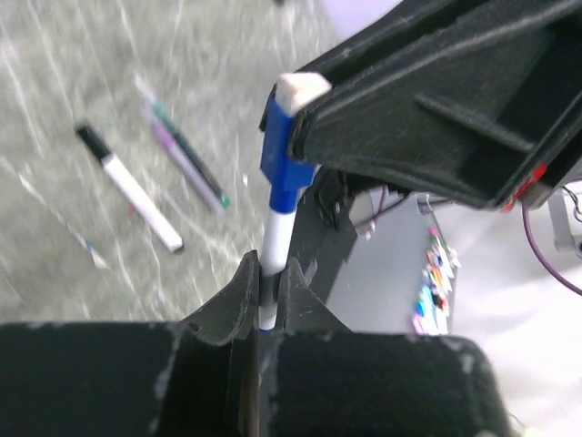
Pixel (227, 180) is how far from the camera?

37.3 cm

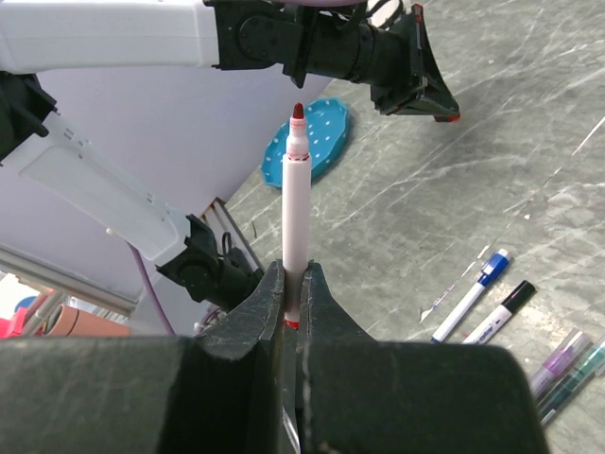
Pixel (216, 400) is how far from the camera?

4.6 cm

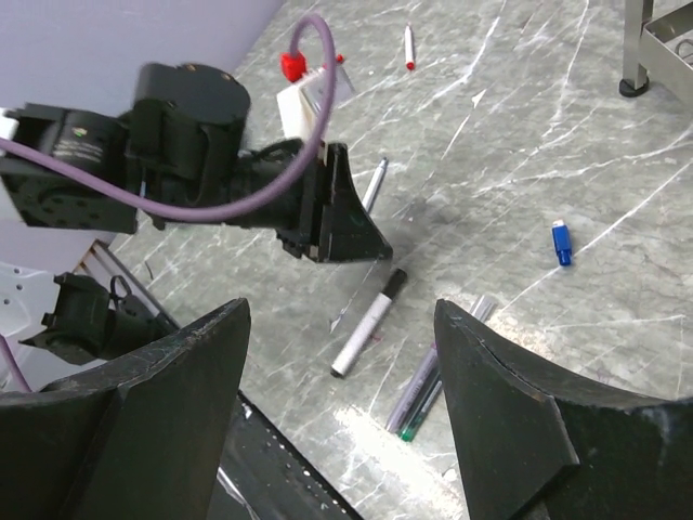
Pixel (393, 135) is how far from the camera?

51.6 cm

